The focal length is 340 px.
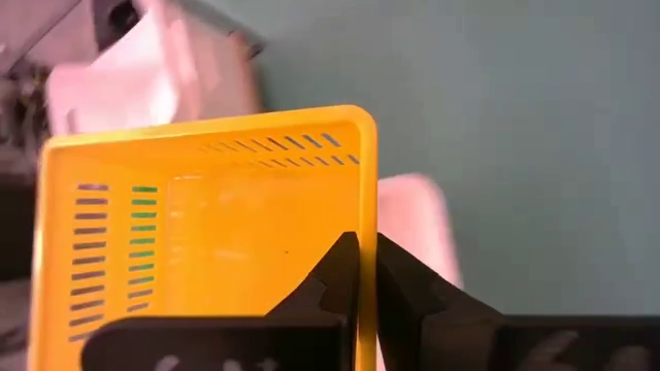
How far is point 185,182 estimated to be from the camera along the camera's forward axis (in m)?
0.185

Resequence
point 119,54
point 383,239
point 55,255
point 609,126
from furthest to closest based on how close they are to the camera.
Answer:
point 119,54 > point 609,126 > point 55,255 > point 383,239

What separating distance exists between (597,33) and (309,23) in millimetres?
277

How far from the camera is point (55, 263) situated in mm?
145

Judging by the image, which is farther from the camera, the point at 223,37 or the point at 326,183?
the point at 223,37

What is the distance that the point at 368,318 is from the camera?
91 mm

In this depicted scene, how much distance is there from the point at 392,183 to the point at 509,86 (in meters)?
0.138

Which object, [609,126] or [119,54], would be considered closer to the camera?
[609,126]

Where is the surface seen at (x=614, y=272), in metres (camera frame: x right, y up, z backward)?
(0.222, -0.066, -0.260)

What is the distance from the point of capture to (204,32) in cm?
34.8

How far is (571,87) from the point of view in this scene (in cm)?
27.2

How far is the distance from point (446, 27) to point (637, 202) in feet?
0.712

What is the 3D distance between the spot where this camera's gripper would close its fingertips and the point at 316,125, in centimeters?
4.2

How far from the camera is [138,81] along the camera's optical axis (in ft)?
1.176

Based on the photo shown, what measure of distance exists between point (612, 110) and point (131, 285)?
35.4cm

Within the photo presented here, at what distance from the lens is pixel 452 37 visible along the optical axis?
0.315 meters

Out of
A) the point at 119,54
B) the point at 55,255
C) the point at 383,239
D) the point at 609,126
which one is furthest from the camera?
the point at 119,54

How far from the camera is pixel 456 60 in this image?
31.4 centimetres

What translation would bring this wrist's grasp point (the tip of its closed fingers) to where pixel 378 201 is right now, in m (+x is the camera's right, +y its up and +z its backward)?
(0.037, 0.006, -0.236)

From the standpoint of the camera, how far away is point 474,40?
0.306 m

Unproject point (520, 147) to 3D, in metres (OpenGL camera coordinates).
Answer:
(0.164, 0.036, -0.290)

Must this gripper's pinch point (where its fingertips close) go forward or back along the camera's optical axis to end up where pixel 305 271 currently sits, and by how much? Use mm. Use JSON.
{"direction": "forward", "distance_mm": 46}

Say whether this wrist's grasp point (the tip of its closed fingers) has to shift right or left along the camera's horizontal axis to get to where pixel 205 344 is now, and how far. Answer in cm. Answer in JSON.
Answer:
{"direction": "left", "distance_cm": 2.4}

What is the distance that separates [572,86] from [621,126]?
47 mm

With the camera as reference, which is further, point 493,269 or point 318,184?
point 493,269

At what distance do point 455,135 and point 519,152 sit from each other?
5.6 cm

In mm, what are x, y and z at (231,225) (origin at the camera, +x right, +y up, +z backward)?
(-52, -19, -172)
